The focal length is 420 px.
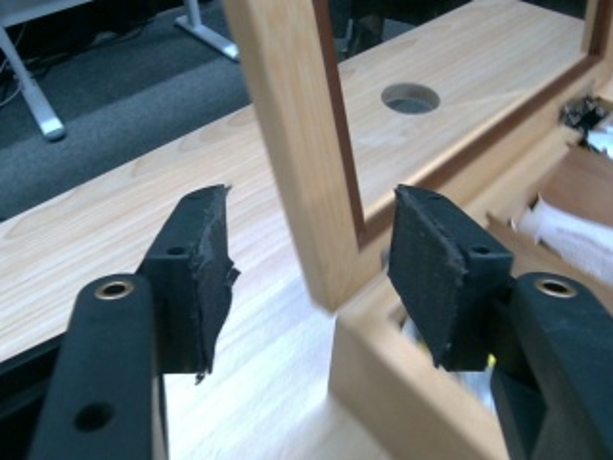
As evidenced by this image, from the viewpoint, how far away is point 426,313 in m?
0.093

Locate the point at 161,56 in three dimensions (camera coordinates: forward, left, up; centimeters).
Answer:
(174.3, 62.1, 74.2)

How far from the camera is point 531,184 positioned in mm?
195

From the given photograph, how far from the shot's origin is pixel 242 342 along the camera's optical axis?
219 mm

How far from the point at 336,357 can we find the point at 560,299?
0.110m

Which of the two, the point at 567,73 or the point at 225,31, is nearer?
the point at 567,73

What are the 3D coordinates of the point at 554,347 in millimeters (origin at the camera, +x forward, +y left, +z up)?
(60, -35, -17)

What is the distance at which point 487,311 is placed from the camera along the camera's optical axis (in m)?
0.081

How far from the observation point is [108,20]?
1.834 metres

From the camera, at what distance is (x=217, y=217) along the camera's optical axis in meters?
0.098

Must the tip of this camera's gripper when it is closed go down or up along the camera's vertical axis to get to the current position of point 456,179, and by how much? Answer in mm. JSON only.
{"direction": "up", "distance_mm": 23}

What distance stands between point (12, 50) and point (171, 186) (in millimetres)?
1602

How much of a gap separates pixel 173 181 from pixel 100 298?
244 millimetres

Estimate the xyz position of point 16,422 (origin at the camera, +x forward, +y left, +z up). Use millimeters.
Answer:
(59, 43, -29)

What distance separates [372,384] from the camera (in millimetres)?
155

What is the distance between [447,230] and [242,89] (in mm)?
1605

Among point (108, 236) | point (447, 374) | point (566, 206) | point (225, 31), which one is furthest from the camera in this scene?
point (225, 31)

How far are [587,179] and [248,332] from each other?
18.5 cm

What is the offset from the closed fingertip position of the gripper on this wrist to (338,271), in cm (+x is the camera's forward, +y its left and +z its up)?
(3.1, -0.7, -1.2)

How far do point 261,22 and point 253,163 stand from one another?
0.218 meters

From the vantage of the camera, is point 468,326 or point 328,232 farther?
point 328,232

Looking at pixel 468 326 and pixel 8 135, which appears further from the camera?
pixel 8 135

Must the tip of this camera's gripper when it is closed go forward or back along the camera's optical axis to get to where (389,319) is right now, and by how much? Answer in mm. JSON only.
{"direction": "forward", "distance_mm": 36}

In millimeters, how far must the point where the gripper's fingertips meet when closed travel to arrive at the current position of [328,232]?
22

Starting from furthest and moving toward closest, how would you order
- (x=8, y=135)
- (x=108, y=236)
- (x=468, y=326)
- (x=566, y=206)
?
(x=8, y=135) → (x=108, y=236) → (x=566, y=206) → (x=468, y=326)

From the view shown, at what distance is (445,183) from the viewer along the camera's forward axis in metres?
0.173

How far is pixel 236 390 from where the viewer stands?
202 millimetres
